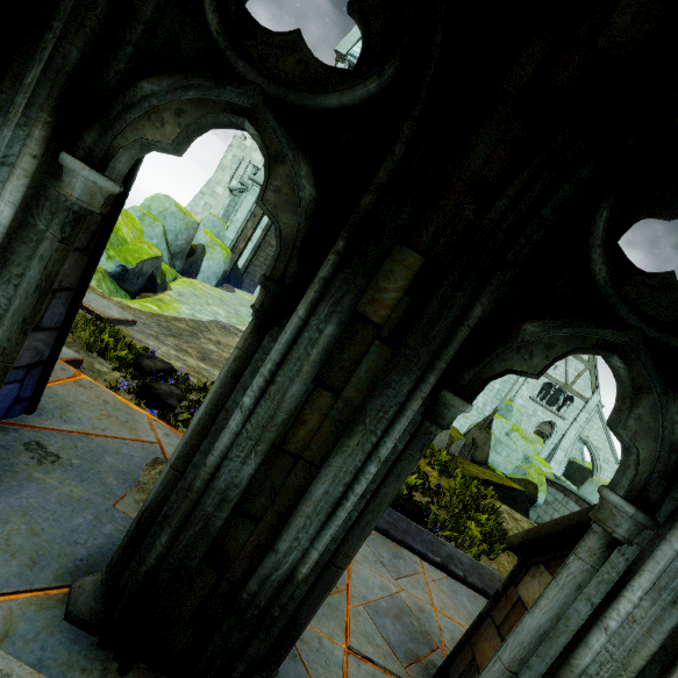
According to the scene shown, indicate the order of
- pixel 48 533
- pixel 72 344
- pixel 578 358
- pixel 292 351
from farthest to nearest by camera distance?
pixel 578 358 → pixel 72 344 → pixel 48 533 → pixel 292 351

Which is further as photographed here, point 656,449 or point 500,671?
point 500,671

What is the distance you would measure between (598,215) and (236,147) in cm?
5321

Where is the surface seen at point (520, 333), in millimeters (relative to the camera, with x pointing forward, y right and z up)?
(1854, 907, 26)

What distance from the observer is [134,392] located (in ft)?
16.4

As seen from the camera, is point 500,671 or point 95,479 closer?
point 500,671

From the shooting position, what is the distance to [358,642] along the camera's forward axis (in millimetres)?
3015

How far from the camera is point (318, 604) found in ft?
6.77

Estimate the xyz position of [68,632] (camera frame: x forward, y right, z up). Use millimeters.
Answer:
(1995, -1480, -1604)

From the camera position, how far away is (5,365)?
6.79 feet

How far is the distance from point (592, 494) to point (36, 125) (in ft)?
102

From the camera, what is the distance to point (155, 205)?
1554cm

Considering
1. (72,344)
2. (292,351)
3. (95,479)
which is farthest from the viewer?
(72,344)

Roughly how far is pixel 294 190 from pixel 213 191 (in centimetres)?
5171

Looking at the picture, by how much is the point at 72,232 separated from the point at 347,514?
2.07m

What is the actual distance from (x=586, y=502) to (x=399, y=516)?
18950 mm

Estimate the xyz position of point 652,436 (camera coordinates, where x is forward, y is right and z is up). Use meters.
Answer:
(1.92, 1.64, -0.51)

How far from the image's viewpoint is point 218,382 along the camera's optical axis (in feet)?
6.60

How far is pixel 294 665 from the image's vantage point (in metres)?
2.55

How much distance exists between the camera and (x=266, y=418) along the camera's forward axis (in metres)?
1.84

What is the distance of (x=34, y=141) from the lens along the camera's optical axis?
1.80 meters

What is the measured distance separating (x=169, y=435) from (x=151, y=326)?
501 centimetres

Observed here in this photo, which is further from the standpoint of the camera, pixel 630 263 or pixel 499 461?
pixel 499 461
